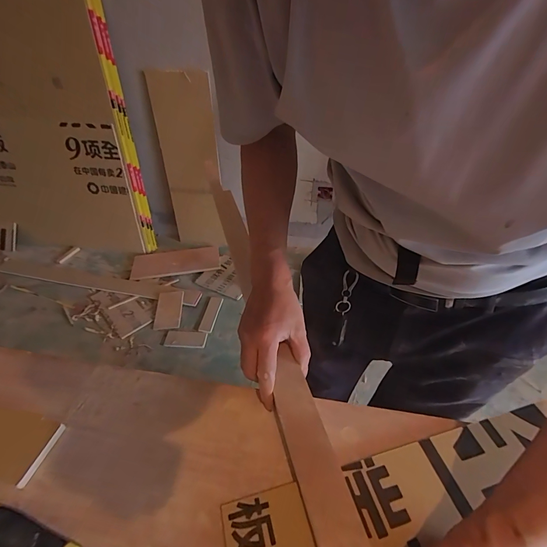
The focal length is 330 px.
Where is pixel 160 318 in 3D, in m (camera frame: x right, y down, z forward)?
(-0.501, 0.198, 1.453)

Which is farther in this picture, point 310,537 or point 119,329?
point 119,329

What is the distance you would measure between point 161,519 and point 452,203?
16.02 inches

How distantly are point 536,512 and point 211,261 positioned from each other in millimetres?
1592

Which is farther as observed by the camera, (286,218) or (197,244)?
(197,244)

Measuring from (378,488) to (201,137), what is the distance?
1.49 metres

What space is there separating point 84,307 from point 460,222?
1.61 m

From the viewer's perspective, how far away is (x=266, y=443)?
385 millimetres

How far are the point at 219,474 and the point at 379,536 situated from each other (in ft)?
0.56

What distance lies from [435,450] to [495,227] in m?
0.26

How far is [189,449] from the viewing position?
15.11 inches

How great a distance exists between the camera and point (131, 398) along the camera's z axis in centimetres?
42.7

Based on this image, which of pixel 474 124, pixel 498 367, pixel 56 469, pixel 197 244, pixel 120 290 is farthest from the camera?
pixel 197 244

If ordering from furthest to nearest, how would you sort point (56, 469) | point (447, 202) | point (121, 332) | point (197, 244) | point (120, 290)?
point (197, 244) > point (120, 290) > point (121, 332) > point (56, 469) > point (447, 202)

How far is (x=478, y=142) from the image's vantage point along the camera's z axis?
215 mm

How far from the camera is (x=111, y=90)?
138.1 centimetres

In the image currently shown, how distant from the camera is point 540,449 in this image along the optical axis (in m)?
0.27

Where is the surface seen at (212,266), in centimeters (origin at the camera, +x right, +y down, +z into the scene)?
(-31.9, -3.8, 171.0)

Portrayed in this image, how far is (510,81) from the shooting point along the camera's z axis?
18.3 cm

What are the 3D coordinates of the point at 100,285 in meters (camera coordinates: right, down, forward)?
(-0.853, 0.059, 1.613)

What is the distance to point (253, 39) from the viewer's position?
0.930 feet

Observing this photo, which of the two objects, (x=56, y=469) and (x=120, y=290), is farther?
(x=120, y=290)

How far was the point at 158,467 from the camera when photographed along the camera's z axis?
1.209 ft
